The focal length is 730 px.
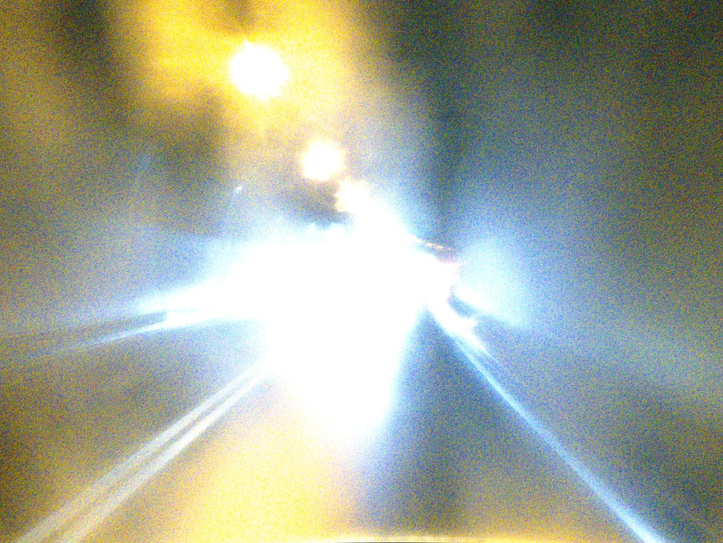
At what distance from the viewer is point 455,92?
594 inches

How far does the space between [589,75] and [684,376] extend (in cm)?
486

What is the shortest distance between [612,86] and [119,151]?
504 inches

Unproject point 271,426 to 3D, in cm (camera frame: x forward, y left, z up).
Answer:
(729, 89, -146)

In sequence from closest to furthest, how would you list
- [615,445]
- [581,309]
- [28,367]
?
[615,445] → [28,367] → [581,309]

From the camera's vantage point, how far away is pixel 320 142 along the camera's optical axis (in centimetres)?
2173

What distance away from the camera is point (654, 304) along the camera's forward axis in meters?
8.86

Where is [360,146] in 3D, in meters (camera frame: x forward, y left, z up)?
(22.38, 0.04, 3.63)

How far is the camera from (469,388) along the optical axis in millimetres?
9579

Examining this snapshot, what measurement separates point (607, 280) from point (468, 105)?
6408mm

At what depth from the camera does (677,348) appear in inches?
312

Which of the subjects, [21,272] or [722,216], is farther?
[21,272]

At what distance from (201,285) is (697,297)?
21210 millimetres

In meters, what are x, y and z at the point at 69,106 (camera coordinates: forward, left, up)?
(14.93, 5.88, 3.17)

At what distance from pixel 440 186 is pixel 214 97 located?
17.6 m

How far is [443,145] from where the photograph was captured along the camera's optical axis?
21.3 m

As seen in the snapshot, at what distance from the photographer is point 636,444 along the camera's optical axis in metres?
5.89

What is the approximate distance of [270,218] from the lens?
125 ft

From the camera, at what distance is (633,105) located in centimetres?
927

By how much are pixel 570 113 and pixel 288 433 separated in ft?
25.1

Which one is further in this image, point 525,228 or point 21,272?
point 525,228

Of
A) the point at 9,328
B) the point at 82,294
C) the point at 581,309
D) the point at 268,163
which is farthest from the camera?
the point at 268,163

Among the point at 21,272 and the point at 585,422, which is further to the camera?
the point at 21,272
